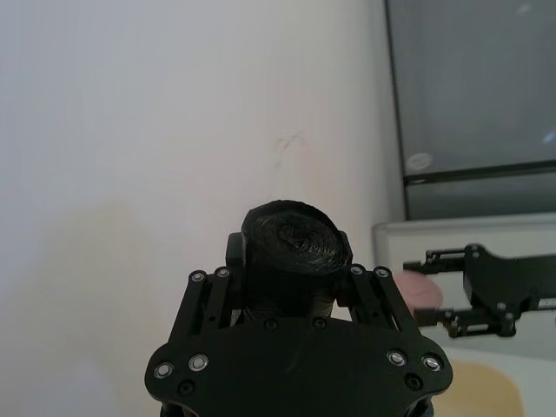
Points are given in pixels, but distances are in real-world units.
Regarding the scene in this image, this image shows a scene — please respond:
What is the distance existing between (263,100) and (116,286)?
0.908 ft

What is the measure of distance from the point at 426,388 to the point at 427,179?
1053 mm

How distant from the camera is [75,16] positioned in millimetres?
218

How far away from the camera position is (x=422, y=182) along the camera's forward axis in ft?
3.467

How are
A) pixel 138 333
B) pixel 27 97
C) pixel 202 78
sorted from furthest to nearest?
1. pixel 202 78
2. pixel 138 333
3. pixel 27 97

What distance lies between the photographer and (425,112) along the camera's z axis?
1.027 meters

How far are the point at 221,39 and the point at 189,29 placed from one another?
44mm

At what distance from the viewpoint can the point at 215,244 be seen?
0.340 metres

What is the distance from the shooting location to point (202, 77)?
0.322 metres

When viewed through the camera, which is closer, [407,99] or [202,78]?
[202,78]

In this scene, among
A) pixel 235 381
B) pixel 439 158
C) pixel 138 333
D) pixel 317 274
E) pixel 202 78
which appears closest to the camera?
pixel 235 381

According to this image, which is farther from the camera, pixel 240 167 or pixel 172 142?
pixel 240 167

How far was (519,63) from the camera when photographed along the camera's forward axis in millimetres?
901

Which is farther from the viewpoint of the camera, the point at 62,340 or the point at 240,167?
the point at 240,167

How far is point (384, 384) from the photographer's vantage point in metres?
0.097

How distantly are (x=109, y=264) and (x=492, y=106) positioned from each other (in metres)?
1.061

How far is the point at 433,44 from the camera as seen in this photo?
98.5cm

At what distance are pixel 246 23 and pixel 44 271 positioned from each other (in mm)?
330

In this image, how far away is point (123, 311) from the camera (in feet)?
0.793

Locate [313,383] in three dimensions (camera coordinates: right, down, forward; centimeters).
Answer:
(1.0, 4.9, 9.7)

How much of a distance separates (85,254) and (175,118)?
0.442ft

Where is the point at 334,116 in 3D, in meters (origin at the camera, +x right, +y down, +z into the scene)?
(0.108, -0.174, 0.640)

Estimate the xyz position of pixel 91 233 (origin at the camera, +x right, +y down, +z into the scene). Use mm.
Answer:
(-122, 15, 224)
